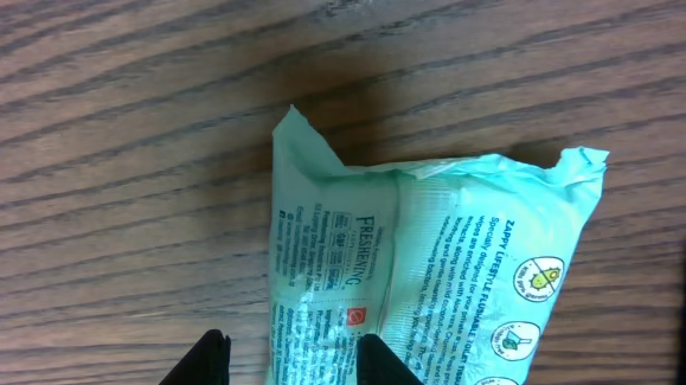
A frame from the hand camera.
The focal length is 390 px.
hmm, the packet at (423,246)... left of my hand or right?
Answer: right
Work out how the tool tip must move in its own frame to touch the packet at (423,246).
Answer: right 2.8 cm, up 2.6 cm and forward 0.8 cm
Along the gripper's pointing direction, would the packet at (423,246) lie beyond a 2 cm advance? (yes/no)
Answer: no
